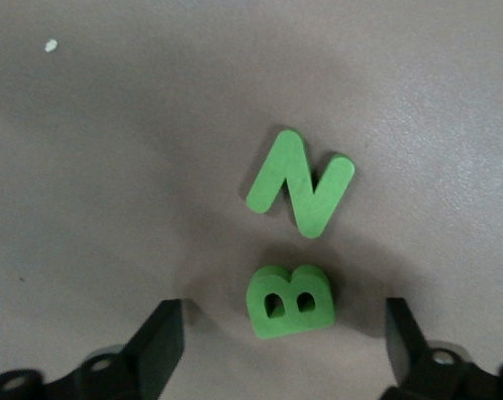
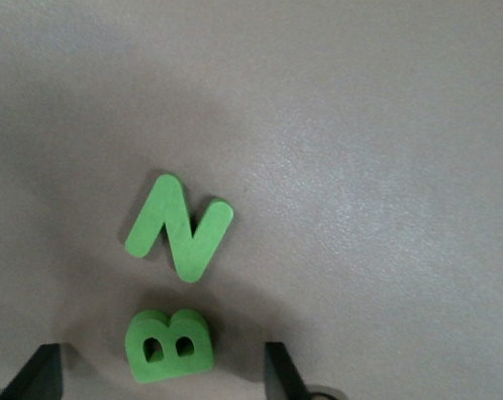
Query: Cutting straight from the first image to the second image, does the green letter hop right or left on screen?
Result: Left.
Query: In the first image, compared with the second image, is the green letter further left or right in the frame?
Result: Right.
